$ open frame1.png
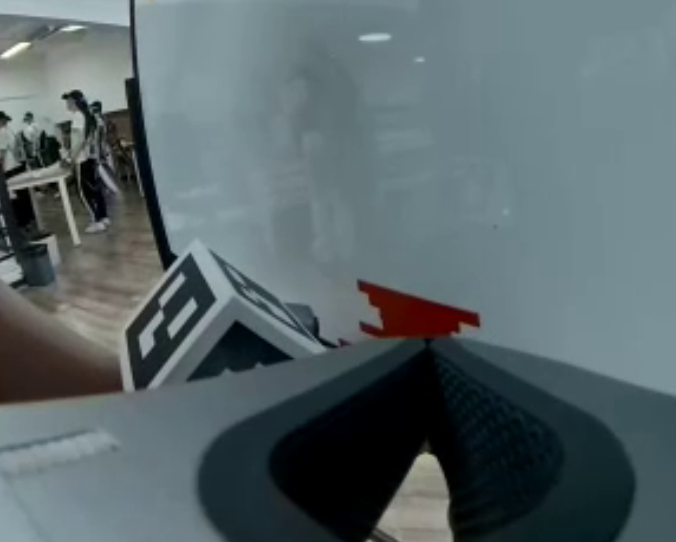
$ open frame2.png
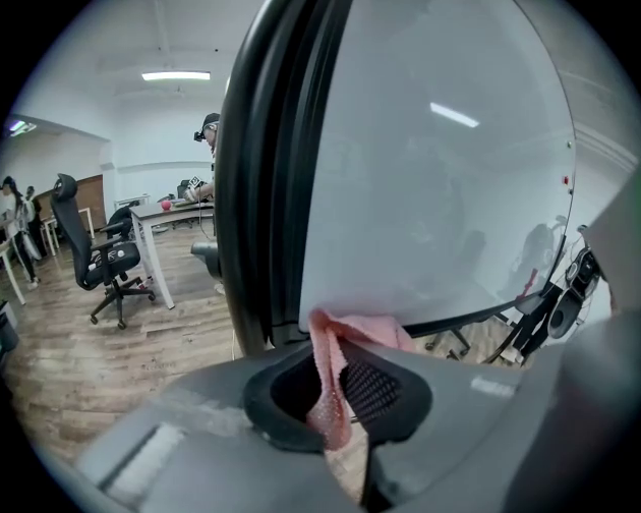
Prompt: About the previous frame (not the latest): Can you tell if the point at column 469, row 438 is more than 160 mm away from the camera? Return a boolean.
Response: False

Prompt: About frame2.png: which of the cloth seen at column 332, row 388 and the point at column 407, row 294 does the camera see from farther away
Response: point at column 407, row 294

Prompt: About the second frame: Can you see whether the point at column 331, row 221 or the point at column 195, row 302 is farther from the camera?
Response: point at column 195, row 302

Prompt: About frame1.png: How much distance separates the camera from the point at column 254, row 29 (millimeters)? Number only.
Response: 271

